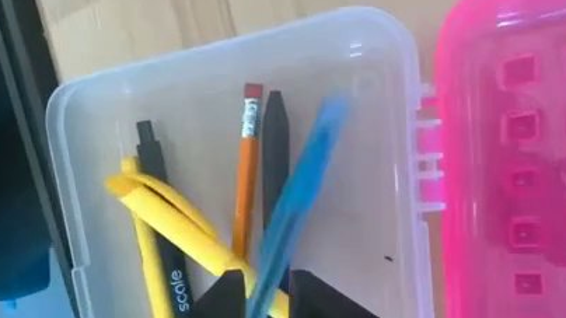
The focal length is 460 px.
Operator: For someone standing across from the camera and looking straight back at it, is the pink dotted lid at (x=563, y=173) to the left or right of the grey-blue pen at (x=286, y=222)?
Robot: Left.
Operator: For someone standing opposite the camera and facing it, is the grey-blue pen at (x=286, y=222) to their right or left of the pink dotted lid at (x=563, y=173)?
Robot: Right.
